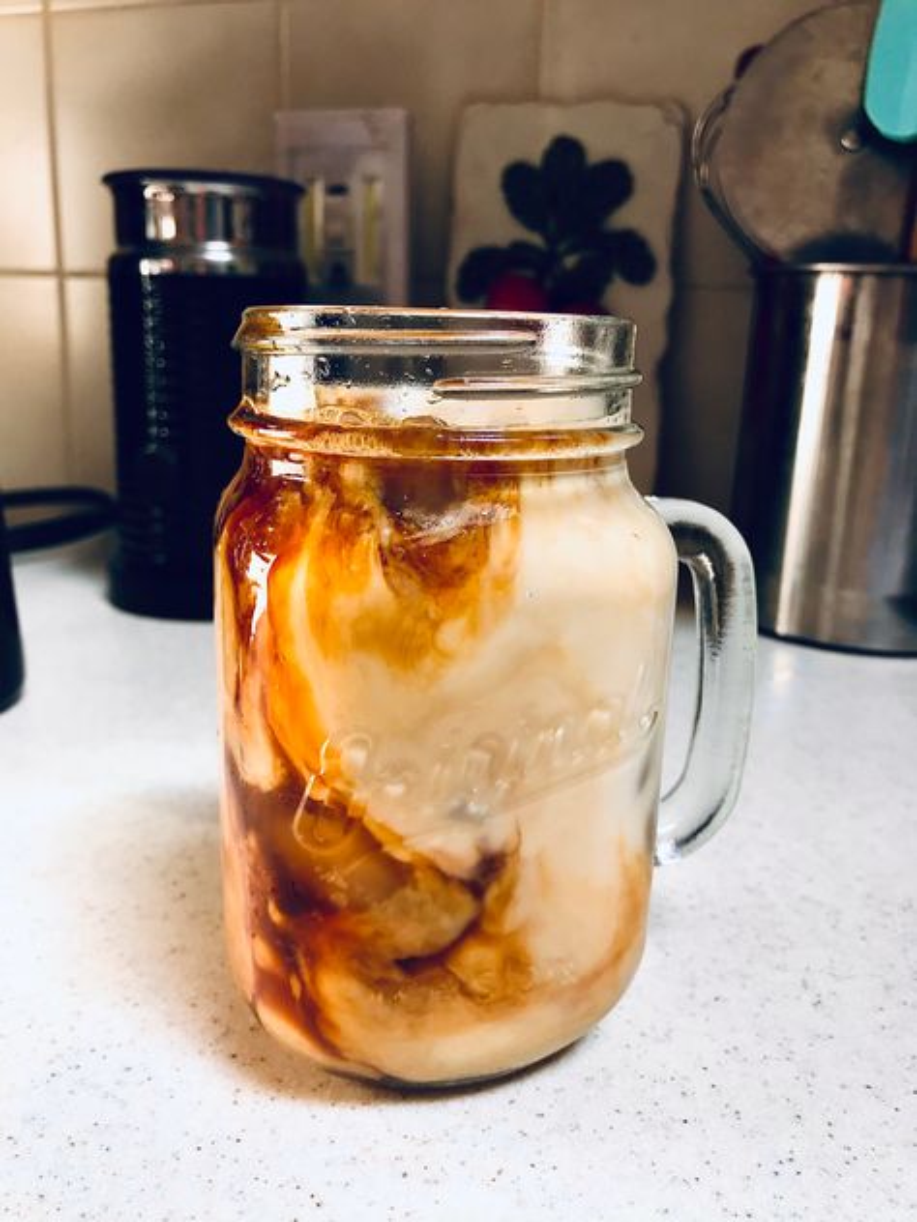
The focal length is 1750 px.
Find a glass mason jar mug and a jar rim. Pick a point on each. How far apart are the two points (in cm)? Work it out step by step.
Glass mason jar mug: at (455, 685), depth ≈ 29.1 cm
Jar rim: at (445, 333), depth ≈ 28.8 cm
Gap in the image plane ≈ 5.8 cm
Depth gap = 29.1 - 28.8 = 0.3 cm
Straight-line distance = √(gap in the image plane² + depth gap²) = √(5.8² + 0.3²) = 5.8 cm
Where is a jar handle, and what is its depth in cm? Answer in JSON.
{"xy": [716, 675], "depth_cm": 34.8}
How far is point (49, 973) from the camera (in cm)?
33.8
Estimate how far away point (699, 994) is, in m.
0.338
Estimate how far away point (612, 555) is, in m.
0.299
